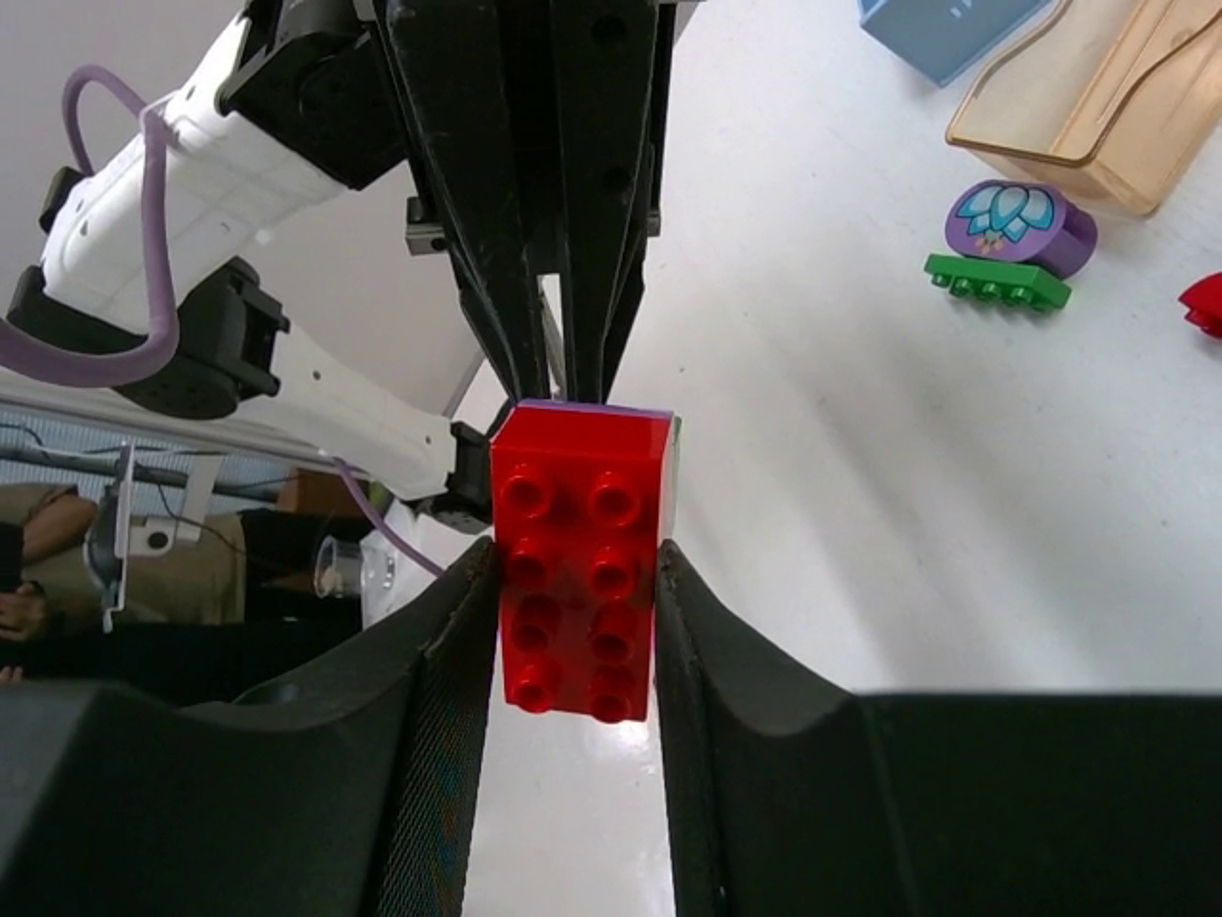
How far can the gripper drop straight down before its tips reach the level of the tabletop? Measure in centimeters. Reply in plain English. The tips are 28 cm up.
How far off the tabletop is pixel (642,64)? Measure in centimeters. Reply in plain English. Its height is 28 cm.
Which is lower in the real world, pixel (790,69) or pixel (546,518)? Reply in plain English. Pixel (790,69) is lower.
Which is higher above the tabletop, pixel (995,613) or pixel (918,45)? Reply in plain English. Pixel (918,45) is higher.
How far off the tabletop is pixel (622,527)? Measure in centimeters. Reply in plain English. It's 28 cm up.
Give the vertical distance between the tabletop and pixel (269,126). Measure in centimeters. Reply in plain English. Its height is 34 cm.
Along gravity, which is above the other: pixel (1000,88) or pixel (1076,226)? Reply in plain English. It's pixel (1000,88).
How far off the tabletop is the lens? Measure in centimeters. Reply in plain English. It's 36 cm up.
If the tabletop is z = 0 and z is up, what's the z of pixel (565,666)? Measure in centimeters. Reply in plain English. It's 28 cm up.
